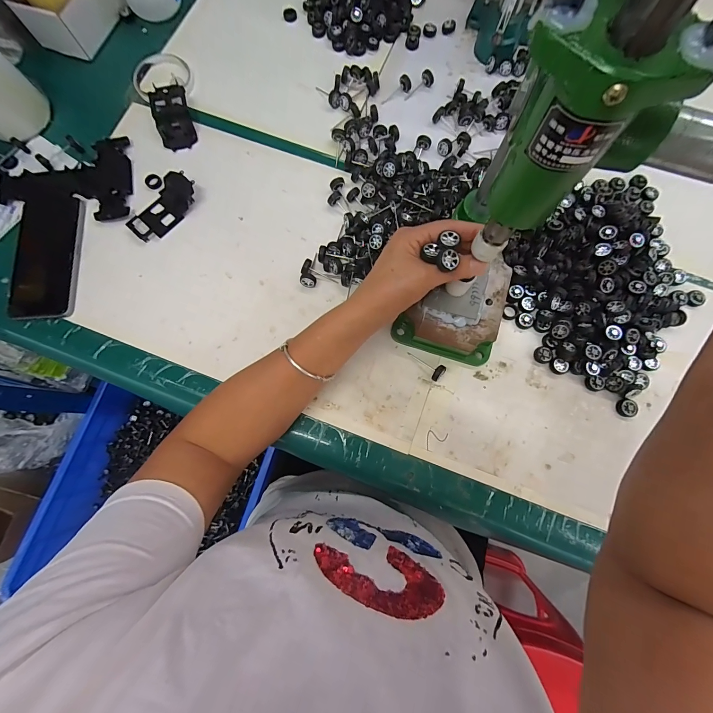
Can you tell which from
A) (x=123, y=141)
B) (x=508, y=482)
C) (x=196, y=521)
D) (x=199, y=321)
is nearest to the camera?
(x=196, y=521)

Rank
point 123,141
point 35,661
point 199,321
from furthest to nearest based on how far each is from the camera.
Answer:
point 123,141, point 199,321, point 35,661

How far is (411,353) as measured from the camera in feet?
1.26

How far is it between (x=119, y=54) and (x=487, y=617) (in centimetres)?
81.3

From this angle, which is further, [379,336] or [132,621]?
[379,336]

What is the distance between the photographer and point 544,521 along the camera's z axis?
1.132 feet

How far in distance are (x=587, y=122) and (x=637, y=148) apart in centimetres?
5.1

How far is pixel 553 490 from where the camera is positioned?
35.1 cm

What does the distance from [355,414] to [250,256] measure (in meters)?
0.24

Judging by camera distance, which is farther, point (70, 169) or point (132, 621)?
point (70, 169)

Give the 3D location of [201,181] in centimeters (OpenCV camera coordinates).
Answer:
(-20.9, -23.5, 43.3)

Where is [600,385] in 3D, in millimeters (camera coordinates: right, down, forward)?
(278, 33, 367)

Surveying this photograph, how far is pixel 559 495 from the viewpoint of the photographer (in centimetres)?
35.0

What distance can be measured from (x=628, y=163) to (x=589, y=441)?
29.2cm

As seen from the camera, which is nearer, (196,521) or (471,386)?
(196,521)

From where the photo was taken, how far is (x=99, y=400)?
82.0cm

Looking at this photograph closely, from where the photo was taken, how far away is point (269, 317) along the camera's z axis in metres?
0.39

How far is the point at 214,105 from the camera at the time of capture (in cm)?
45.7

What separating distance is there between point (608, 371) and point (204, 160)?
1.893 feet

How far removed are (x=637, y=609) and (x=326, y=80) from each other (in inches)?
25.79

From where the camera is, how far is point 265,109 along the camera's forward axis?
1.519 feet

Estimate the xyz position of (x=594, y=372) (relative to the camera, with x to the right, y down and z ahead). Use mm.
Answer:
(266, 18, 360)

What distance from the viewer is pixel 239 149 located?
1.458ft
